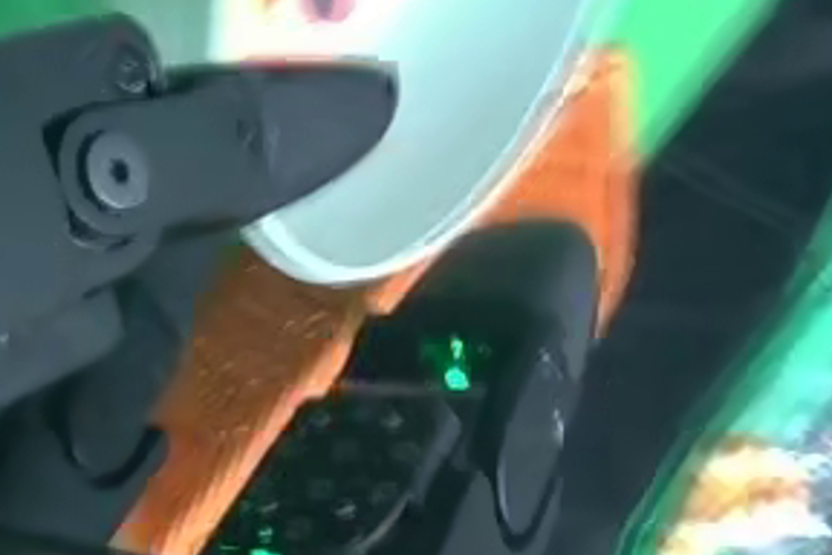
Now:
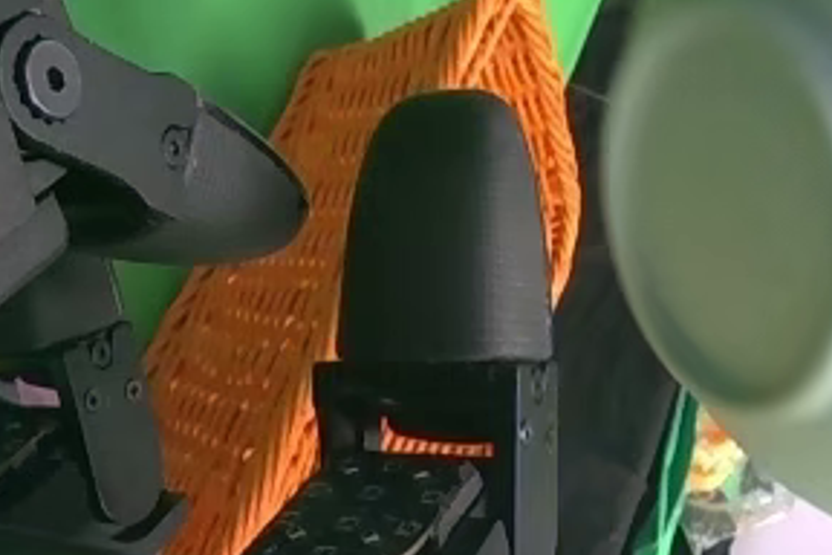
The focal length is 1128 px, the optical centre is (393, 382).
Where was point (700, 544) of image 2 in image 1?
out of view
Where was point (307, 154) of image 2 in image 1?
hidden
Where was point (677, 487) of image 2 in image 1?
out of view
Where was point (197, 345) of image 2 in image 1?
[227, 318]
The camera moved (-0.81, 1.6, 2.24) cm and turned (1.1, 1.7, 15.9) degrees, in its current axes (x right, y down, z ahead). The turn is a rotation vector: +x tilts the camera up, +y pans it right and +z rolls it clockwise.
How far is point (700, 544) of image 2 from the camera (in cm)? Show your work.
In image 1: out of view, so can't triangulate
Depth by eye ≈ 106.2 cm
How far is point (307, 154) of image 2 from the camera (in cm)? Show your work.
In image 1: hidden, so can't triangulate
Depth by eye ≈ 40.8 cm
